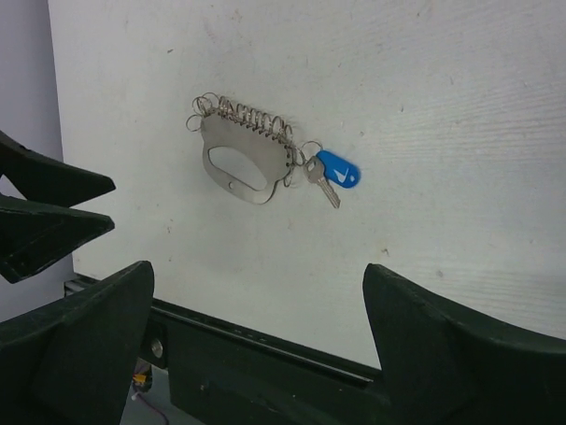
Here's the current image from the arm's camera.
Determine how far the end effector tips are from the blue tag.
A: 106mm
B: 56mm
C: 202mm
C
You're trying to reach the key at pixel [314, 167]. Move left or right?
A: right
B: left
A
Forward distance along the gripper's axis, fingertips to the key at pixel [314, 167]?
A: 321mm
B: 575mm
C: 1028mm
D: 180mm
D
